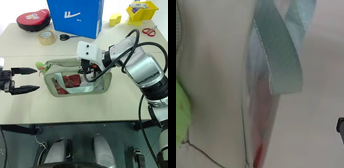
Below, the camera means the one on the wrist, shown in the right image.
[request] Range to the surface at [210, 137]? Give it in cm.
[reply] 14.2 cm
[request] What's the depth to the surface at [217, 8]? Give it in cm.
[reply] 12.1 cm
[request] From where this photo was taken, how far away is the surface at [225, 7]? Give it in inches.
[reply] 4.8 in
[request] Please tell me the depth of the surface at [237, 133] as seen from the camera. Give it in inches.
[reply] 5.5 in
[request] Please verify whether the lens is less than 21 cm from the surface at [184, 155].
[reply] yep
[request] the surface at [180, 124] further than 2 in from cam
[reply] yep
